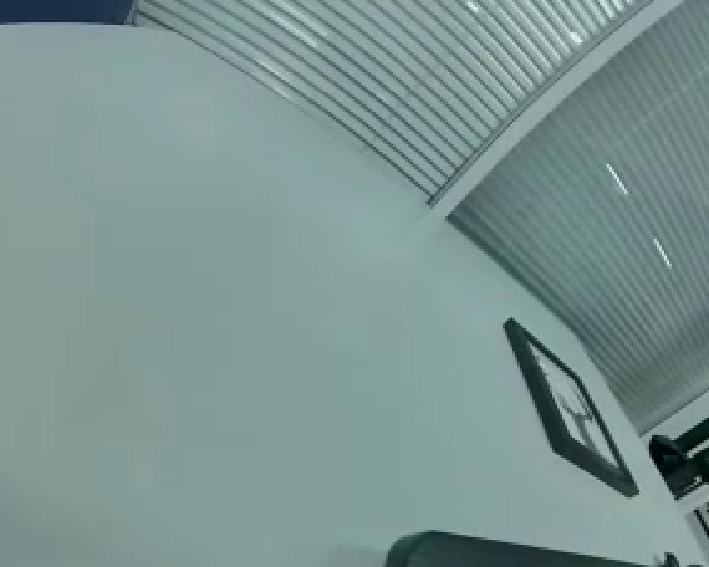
1. Find the depth of point 342,511. (Unit: m) Answer in a sentence.
Point 342,511 sits about 0.115 m away.
2. Find the depth of point 419,138. (Unit: m) Answer in a sentence.
Point 419,138 sits about 0.675 m away.
3. Find the depth of point 429,421. (Unit: m) Answer in a sentence.
Point 429,421 sits about 0.188 m away.
